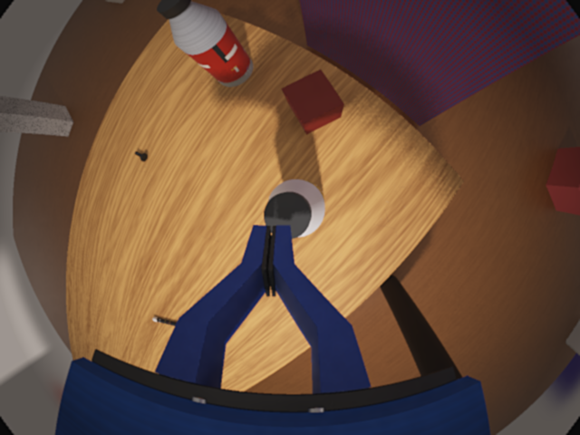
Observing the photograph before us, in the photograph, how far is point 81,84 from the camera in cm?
101.9

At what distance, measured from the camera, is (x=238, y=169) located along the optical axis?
28.3 cm

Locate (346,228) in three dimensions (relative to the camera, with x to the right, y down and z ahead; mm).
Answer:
(73, 14, 273)

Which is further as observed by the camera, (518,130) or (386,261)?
(518,130)

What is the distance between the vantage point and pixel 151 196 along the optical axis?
1.024ft

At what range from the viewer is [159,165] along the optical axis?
30.2 cm

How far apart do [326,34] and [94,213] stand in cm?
93.1

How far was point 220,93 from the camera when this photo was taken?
0.271m

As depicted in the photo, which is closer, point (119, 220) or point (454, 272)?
point (119, 220)

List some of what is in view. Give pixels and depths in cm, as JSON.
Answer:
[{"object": "bottle", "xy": [295, 207], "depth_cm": 13.5}, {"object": "pencil", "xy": [164, 321], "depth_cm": 34.2}, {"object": "cube", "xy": [314, 101], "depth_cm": 20.8}, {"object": "bolt", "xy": [143, 156], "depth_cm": 29.2}]

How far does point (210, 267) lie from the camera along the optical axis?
0.312 metres

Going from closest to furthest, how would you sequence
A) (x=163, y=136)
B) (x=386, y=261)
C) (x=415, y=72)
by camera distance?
(x=386, y=261) → (x=163, y=136) → (x=415, y=72)

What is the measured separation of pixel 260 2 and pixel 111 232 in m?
1.281

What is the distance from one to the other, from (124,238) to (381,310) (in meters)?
1.032

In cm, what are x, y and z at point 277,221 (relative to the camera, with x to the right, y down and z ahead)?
(-0.8, 0.3, 13.8)

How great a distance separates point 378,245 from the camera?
0.270m

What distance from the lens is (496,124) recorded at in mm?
682

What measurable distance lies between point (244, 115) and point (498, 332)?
5.823ft
